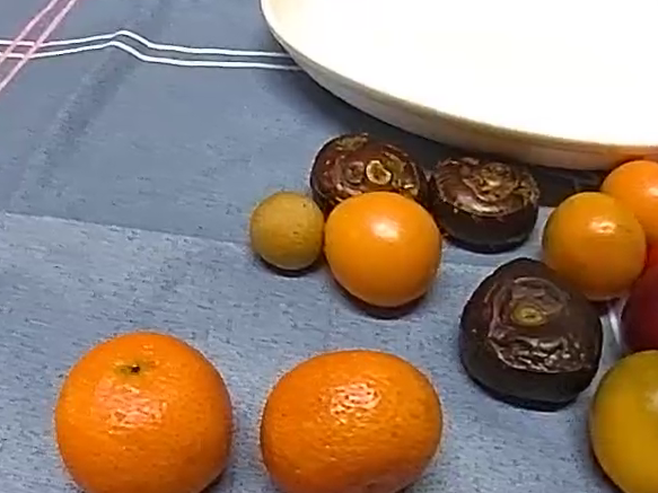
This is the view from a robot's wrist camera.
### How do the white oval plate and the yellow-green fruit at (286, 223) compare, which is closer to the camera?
the yellow-green fruit

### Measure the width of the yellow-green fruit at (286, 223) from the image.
0.024 meters

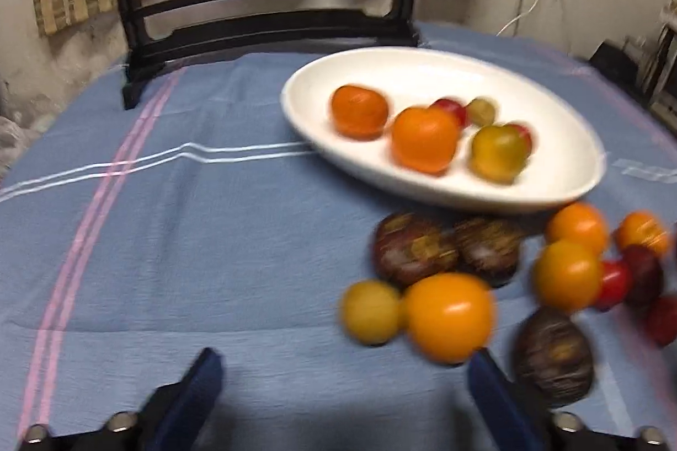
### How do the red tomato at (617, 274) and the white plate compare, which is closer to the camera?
the red tomato

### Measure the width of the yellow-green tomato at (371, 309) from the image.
0.025 meters

